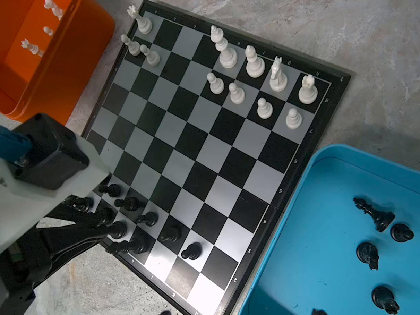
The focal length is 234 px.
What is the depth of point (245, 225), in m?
0.239
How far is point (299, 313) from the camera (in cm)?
23.0
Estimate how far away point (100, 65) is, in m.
0.338
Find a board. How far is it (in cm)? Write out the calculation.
Pixel: (208, 173)
Edges: (132, 270), (248, 36)
Size in pixels = sqrt((248 - 132)^2 + (270 - 36)^2) = 261 px
True size: about 28.1 cm
Distance from the camera = focal length * true size / size in pixels = 234 * 28.1 / 261 = 25.2 cm
